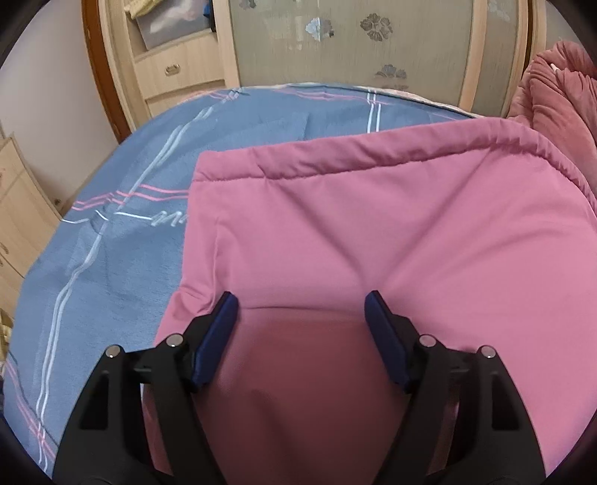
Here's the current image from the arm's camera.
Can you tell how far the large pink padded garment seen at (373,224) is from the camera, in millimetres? 127 mm
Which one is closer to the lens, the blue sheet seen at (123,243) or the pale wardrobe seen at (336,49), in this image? the blue sheet
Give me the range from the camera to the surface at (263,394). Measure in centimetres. 8.5 cm
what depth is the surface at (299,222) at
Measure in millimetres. 134 mm
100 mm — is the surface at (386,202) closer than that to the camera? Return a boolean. false
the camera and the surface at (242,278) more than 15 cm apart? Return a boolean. false
